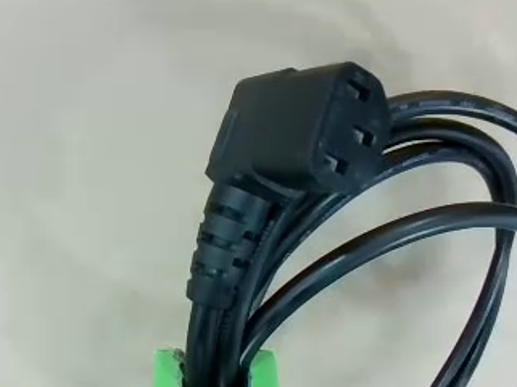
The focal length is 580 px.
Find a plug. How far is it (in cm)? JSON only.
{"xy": [303, 129], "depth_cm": 10.8}
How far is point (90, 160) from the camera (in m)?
0.196
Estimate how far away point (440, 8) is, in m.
0.182
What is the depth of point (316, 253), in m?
0.218
